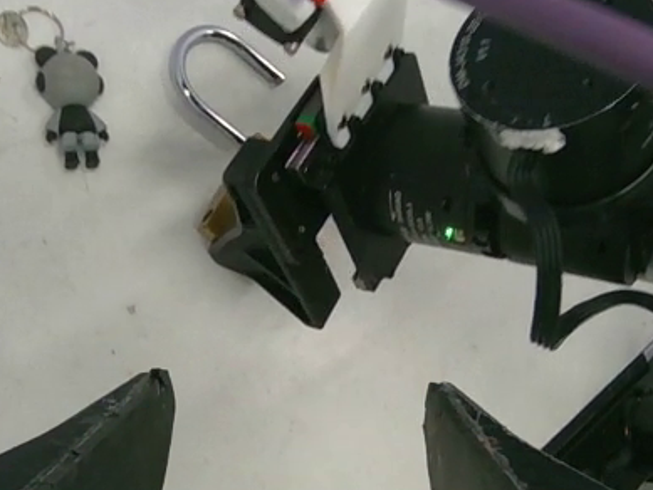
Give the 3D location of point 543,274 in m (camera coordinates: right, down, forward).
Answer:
(0.073, 0.010, 0.245)

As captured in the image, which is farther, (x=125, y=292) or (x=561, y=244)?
(x=125, y=292)

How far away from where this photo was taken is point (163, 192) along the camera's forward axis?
378 millimetres

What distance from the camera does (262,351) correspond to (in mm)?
396

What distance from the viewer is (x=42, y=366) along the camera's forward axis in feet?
1.088

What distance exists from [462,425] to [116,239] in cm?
28.2

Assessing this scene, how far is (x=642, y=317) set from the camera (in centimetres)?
59.6

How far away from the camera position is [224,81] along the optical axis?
1.340 feet

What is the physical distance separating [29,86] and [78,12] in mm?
47

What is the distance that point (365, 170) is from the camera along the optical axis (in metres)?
0.294

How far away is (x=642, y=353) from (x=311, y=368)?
321 mm

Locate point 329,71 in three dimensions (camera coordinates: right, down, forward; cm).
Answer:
(0.1, -6.0, 26.0)

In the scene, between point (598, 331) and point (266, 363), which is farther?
point (598, 331)

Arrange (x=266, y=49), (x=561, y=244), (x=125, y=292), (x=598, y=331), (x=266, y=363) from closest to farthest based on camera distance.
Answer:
(x=561, y=244), (x=125, y=292), (x=266, y=363), (x=266, y=49), (x=598, y=331)

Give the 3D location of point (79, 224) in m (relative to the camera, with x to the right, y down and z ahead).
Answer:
(-0.119, -0.010, 0.352)

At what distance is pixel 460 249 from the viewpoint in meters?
0.287

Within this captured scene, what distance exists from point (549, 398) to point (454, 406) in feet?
1.418

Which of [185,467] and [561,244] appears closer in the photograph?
[561,244]

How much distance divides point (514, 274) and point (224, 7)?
0.866ft

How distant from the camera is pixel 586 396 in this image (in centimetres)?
54.4

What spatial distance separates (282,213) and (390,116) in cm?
5.9

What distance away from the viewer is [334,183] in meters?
0.283

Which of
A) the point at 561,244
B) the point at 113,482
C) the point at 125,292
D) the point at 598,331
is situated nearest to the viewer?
the point at 113,482
